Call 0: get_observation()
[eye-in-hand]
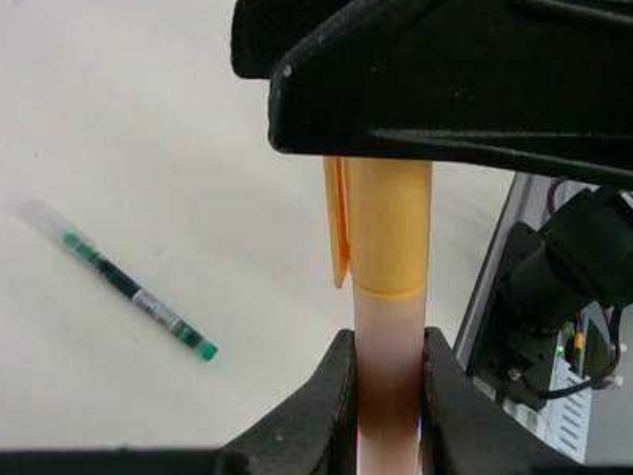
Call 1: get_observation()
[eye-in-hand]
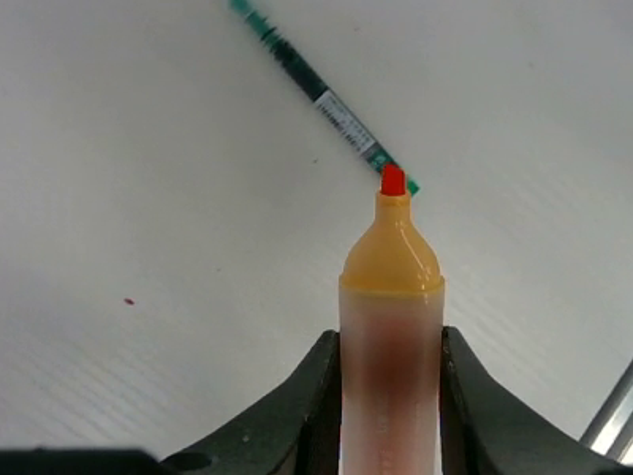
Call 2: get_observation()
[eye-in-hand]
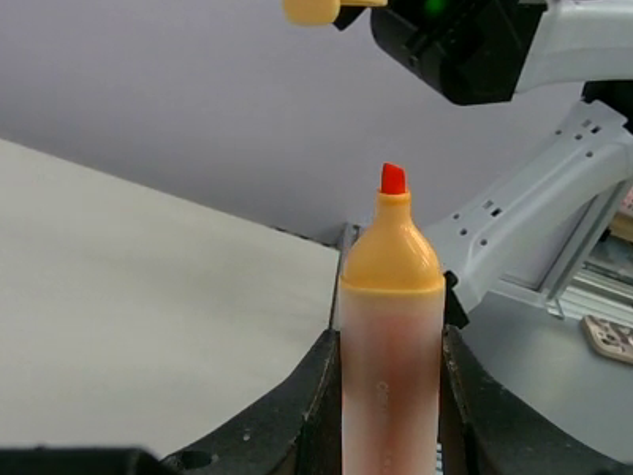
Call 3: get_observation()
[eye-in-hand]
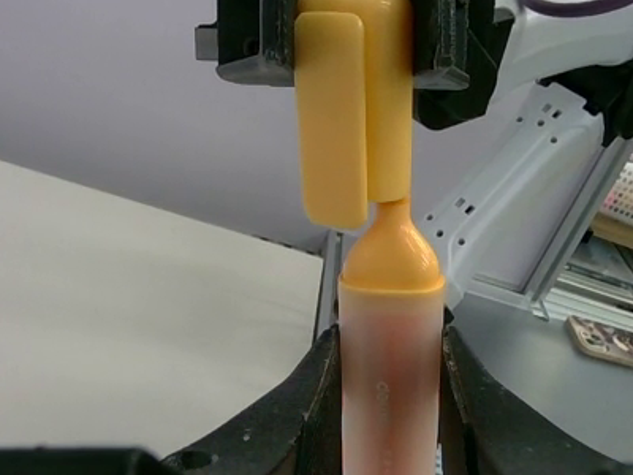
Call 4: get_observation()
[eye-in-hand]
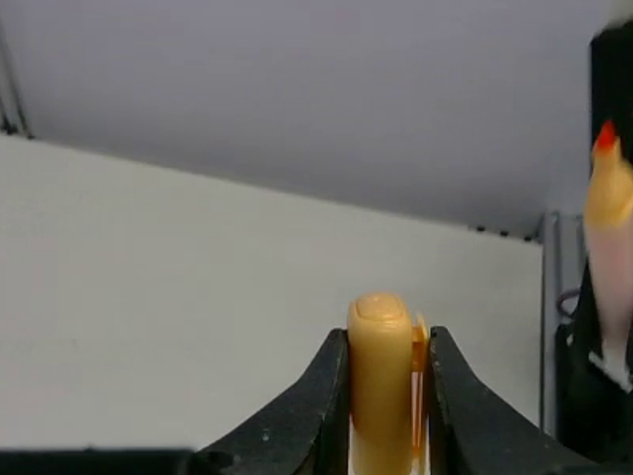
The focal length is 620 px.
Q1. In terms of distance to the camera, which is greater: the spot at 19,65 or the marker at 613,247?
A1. spot at 19,65

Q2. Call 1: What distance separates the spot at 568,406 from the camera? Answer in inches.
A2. 11.4

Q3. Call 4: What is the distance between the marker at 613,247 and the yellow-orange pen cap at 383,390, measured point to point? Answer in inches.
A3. 3.8

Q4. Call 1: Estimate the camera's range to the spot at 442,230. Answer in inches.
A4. 11.2

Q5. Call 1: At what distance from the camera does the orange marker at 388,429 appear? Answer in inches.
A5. 5.5

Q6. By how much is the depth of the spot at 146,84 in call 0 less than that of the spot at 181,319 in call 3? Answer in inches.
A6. 3.6

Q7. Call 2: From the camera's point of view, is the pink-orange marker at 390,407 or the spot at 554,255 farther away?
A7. spot at 554,255

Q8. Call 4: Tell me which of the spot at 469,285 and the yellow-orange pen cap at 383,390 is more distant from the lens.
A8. spot at 469,285

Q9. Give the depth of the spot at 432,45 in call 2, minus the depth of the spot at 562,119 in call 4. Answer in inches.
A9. -15.3

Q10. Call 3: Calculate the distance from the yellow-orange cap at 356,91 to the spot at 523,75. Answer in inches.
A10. 11.4

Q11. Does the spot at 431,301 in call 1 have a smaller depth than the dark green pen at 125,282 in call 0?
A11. Yes

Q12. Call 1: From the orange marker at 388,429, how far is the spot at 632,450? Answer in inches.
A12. 8.7

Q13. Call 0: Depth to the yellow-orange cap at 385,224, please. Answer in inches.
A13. 3.9

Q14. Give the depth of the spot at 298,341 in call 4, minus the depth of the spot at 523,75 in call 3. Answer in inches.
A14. 8.9

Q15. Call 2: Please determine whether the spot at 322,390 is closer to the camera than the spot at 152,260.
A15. Yes

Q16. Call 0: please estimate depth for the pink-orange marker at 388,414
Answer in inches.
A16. 5.0

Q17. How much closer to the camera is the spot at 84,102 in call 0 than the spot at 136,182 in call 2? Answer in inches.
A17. 13.9

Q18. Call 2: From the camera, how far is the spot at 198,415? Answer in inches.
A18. 19.3

